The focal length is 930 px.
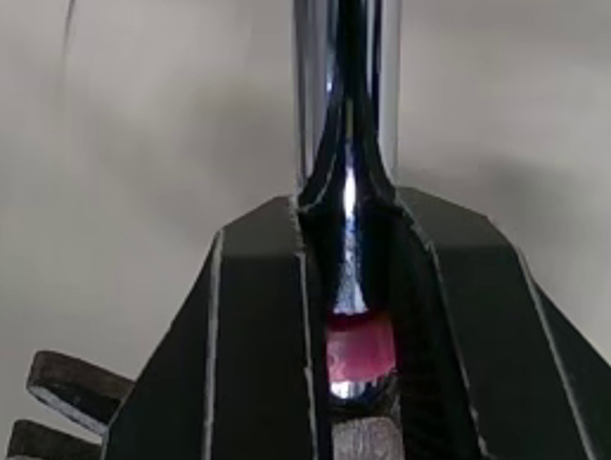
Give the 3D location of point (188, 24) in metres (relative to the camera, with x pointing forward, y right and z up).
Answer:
(0.135, -0.018, 0.030)

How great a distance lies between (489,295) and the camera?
0.250 ft

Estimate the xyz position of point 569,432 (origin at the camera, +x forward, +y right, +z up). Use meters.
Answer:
(0.065, 0.018, -0.014)

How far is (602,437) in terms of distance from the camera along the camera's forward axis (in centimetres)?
6.6

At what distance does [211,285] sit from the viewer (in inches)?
3.10

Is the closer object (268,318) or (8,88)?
(268,318)

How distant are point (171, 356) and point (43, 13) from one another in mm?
85

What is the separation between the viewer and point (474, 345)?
70 mm

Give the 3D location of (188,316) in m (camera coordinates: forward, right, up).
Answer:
(0.075, -0.010, -0.007)

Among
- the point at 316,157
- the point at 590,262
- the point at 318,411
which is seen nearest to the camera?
the point at 318,411

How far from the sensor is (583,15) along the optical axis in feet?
0.41

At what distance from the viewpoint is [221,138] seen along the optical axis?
13.9 centimetres

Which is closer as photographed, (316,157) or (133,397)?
(133,397)

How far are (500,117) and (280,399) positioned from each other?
0.08 meters

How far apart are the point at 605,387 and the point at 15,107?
10.4cm

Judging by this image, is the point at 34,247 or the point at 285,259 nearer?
the point at 285,259

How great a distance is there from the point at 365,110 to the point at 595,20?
0.168 feet

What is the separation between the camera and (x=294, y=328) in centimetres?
7.2

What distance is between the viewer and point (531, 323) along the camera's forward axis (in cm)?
7.3

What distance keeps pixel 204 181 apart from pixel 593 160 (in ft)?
0.18

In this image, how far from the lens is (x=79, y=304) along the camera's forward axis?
0.491ft

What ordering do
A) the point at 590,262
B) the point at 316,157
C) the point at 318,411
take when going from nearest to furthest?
the point at 318,411
the point at 316,157
the point at 590,262

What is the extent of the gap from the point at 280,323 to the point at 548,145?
71mm
